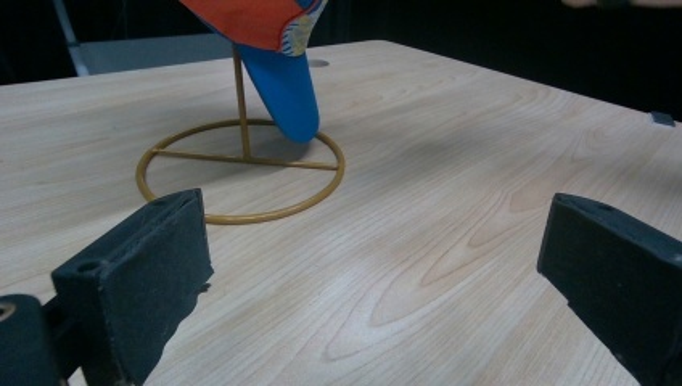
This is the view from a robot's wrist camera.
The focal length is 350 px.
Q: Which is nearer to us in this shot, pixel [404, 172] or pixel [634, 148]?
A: pixel [404, 172]
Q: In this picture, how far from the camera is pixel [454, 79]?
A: 53.2 centimeters
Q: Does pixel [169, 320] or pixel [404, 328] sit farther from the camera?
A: pixel [404, 328]
